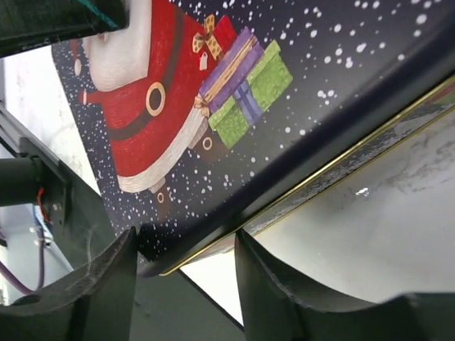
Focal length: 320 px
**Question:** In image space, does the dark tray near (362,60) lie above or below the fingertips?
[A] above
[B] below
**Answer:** A

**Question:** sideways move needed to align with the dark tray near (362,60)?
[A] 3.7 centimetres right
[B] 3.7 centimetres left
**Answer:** A

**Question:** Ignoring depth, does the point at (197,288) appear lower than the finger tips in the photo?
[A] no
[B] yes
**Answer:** B

